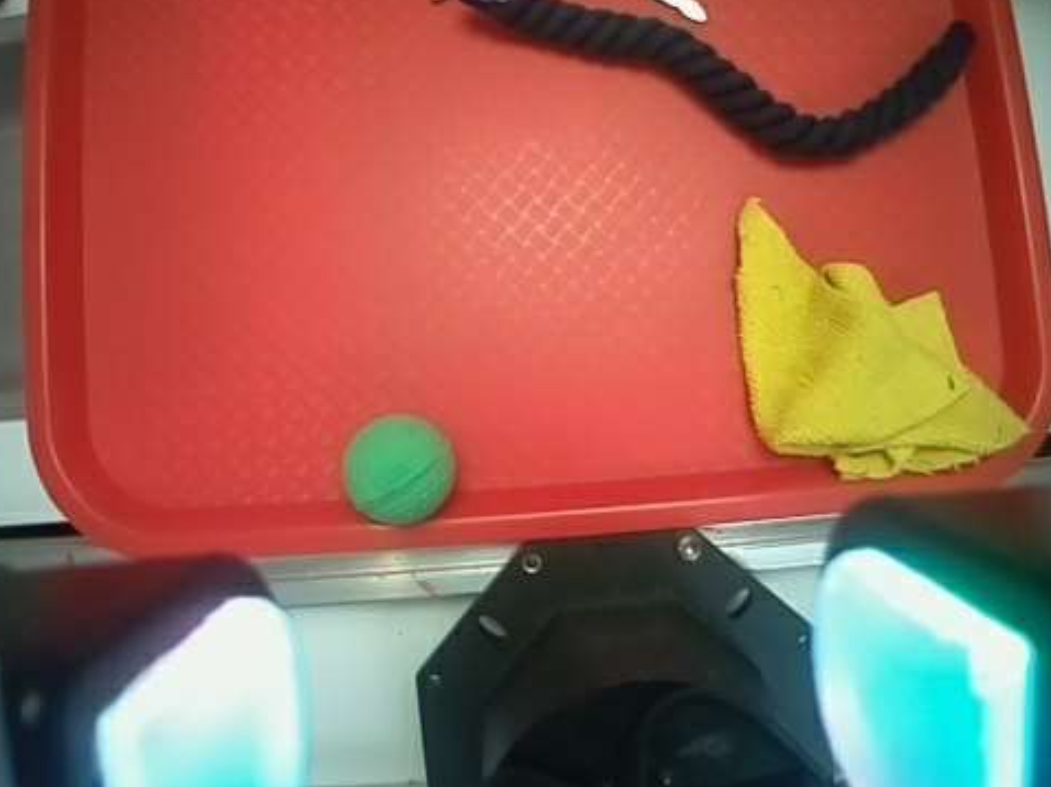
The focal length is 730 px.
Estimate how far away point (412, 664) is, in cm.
28.6
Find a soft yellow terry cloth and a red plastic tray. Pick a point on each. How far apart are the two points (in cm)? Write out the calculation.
Soft yellow terry cloth: pixel (860, 363), depth: about 26.9 cm
Red plastic tray: pixel (251, 205), depth: about 29.2 cm
Difference in the image plane: about 24.6 cm
Depth difference = 29.2 - 26.9 = 2.3 cm
Total distance = sqrt(difference in the image plane^2 + depth difference^2) = sqrt(24.6^2 + 2.3^2) = 24.7 cm
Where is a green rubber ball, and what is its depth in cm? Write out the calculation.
Position in the image: (401, 471)
Edge pixels: (344, 471), (456, 471)
Size in the image = 456 - 344 = 112 px
True size: about 3.9 cm
Distance from the camera = focal length * true size / size in the image = 730 * 3.9 / 112 = 25.4 cm
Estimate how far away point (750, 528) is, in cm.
28.8
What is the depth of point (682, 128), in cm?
30.0
